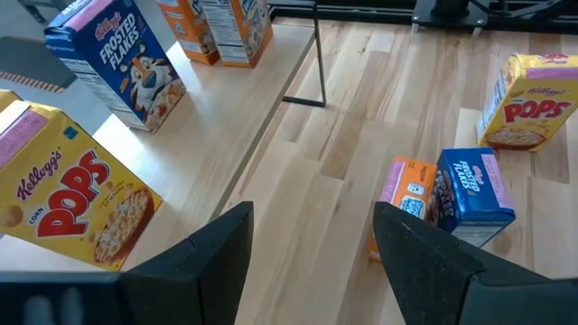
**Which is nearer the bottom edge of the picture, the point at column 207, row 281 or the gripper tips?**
The point at column 207, row 281.

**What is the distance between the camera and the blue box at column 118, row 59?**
Approximately 26.4cm.

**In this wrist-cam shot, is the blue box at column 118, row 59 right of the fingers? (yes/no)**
No.

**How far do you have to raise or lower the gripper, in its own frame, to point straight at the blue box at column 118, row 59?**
5.6cm up.

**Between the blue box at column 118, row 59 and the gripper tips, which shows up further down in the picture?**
The gripper tips.

